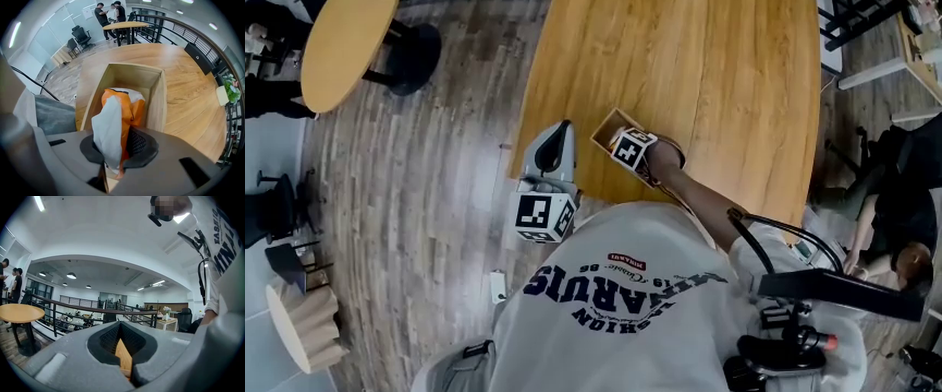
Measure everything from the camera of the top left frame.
How far does the camera sit from point (95, 49)? Answer in a sentence.

The z-distance from the camera to point (95, 49) is 70.4 in.

Tell which is farther away: point (170, 86) or point (122, 50). Answer in a sentence.

For point (170, 86) versus point (122, 50), the deeper object is point (122, 50).

Which of these two is further from the camera: point (167, 73), point (103, 66)? Answer in a sentence.

In this photo, of point (167, 73) and point (103, 66), the more distant one is point (103, 66).

Determine whether point (111, 51) is located at a distance greater than 5.7 in from the camera. (yes/no)

yes

